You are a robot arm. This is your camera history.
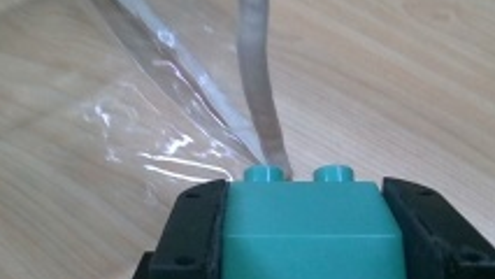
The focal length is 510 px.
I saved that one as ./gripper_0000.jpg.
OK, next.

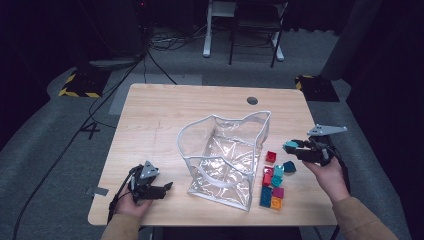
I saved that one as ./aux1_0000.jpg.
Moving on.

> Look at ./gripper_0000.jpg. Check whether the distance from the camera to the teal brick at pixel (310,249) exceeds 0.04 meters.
Yes
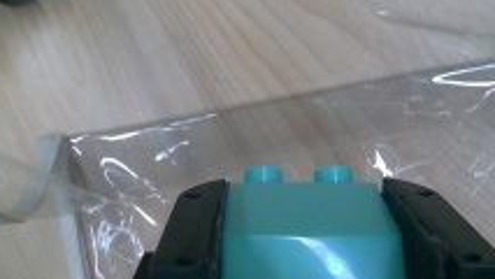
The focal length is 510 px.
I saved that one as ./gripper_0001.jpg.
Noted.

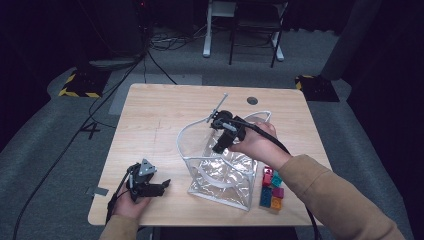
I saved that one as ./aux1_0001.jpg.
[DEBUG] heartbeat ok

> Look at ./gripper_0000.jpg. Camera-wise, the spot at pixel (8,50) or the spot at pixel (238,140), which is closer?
The spot at pixel (238,140) is in front.
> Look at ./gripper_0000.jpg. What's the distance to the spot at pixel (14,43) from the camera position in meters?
The spot at pixel (14,43) sits about 0.305 meters away.
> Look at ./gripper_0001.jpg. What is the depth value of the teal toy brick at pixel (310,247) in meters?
The camera is 0.086 meters from the teal toy brick at pixel (310,247).
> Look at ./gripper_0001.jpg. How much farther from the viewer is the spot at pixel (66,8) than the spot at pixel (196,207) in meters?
Depth difference is 0.166 meters.
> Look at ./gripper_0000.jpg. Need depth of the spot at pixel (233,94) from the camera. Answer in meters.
The depth is 0.273 meters.
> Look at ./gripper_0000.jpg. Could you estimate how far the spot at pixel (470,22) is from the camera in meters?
0.295 meters, roughly.
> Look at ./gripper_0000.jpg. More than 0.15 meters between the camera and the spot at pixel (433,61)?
Yes
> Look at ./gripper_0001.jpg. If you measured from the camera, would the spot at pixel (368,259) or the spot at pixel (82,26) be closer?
The nearer one is the spot at pixel (368,259).
